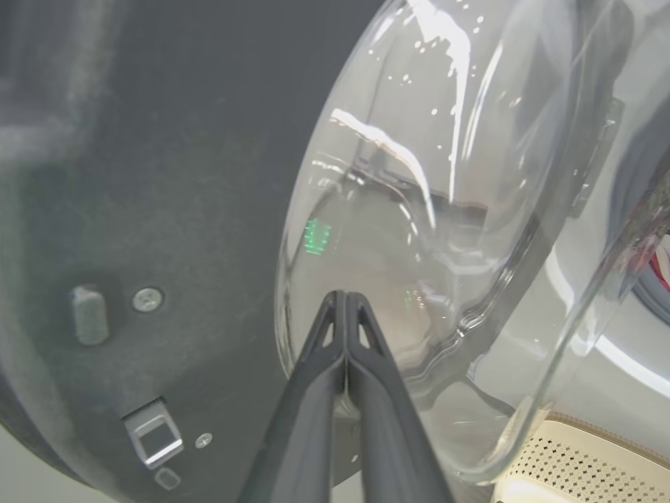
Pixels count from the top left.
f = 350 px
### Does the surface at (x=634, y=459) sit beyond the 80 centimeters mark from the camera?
No

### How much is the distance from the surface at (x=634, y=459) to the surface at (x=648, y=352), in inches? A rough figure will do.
5 inches

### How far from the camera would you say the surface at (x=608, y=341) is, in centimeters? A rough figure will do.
36 centimeters

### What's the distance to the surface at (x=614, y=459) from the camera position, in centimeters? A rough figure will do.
38 centimeters

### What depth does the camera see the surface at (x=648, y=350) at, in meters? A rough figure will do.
0.34 meters

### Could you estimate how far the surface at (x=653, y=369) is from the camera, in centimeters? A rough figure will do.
34 centimeters

